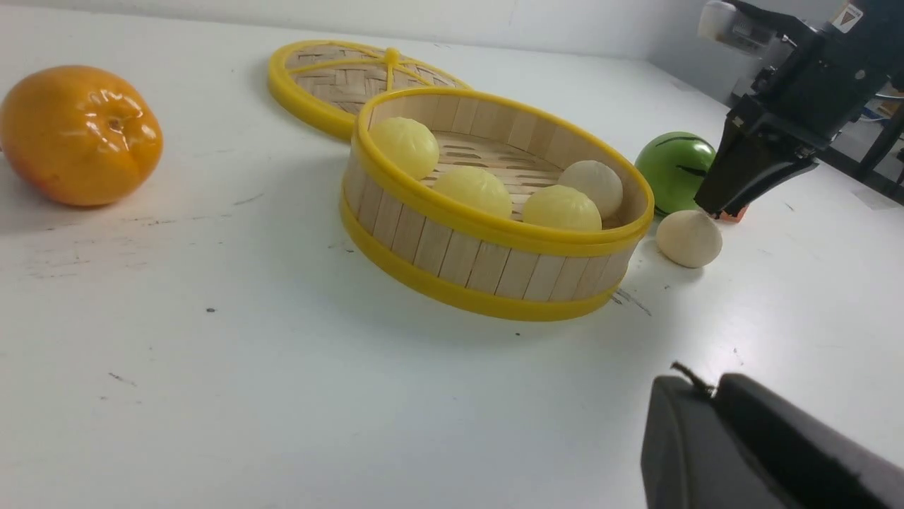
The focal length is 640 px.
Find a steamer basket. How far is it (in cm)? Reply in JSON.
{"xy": [510, 269], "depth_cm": 38.7}
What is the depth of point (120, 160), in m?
0.358
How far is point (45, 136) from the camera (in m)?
0.337
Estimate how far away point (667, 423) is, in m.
0.105
